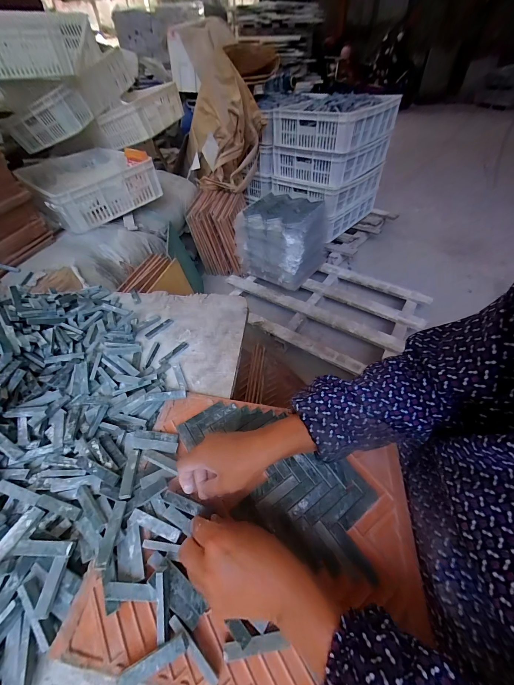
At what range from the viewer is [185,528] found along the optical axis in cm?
31.8

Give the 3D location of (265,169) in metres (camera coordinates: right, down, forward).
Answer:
(0.051, -1.059, 1.662)

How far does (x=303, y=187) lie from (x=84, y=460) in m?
1.625

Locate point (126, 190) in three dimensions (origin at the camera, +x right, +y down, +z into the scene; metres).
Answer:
(-0.505, -0.588, 1.051)

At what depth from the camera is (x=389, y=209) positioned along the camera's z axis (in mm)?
1735

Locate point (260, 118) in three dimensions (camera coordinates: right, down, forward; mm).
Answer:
(17, -1234, 1494)

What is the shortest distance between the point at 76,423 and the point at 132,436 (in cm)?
9.1

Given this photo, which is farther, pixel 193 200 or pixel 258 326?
pixel 193 200

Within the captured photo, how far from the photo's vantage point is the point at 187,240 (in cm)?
138.1

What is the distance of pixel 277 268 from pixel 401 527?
3.332ft

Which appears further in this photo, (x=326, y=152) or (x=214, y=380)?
(x=326, y=152)

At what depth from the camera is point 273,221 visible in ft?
3.645

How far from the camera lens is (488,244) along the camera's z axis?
1.668 meters

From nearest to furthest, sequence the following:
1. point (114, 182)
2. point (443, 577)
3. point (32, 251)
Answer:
point (443, 577) → point (32, 251) → point (114, 182)

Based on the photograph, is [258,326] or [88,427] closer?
[88,427]

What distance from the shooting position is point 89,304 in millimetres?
591

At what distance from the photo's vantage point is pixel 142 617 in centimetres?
27.6

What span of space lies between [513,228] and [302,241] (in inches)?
62.09

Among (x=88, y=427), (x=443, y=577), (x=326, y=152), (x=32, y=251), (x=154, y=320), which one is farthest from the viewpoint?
(x=326, y=152)

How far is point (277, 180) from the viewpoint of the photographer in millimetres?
1662

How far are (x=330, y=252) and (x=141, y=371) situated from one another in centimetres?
132.6

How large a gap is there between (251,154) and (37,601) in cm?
187.8

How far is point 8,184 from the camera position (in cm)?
78.2
